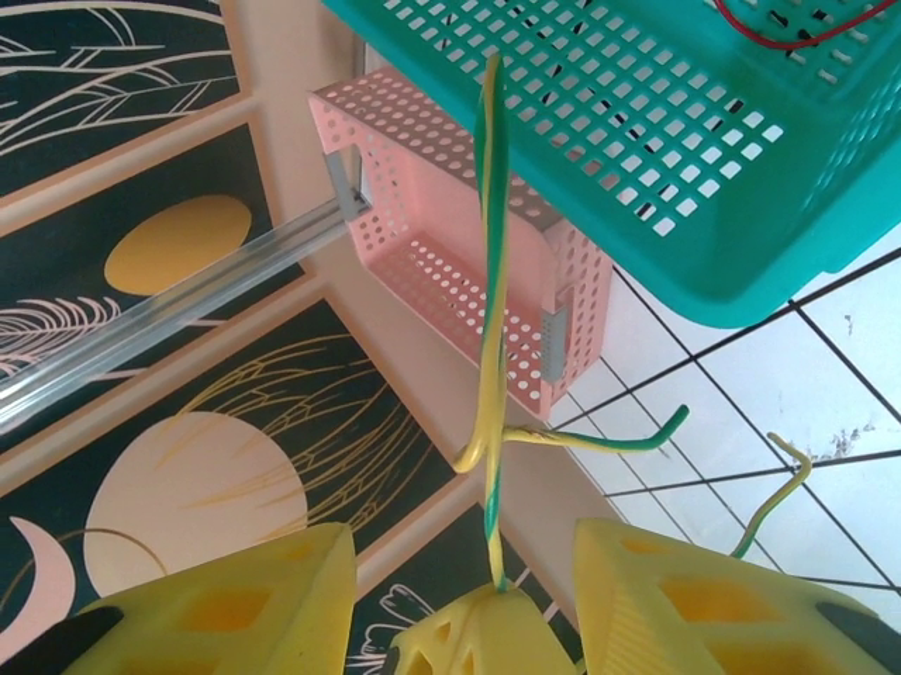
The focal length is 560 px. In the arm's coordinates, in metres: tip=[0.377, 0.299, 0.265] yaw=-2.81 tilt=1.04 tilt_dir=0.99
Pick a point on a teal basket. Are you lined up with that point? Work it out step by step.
Teal basket: pixel (729, 165)
Going straight down, the gripper lands: right of the picture
Gap right in the picture ≈ -0.067 m
Gap up in the picture ≈ -0.073 m
Picture right, in the arm's axes = (cos(yaw), sin(yaw)) = (cos(-2.81), sin(-2.81)) = (-0.946, -0.326)
Picture up, in the arm's axes = (-sin(yaw), cos(yaw)) = (0.326, -0.946)
Move = gap right · picture right + gap up · picture up = -0.067 · (-0.946, -0.326) + (-0.073) · (0.326, -0.946) = (0.040, 0.091) m
New position = tip + move = (0.377, 0.299) + (0.040, 0.091) = (0.417, 0.390) m
Distance to move = √(0.040² + 0.091²) = 0.099 m
Lined up (within 0.02 m)? 0.099 ≥ 0.02, so no
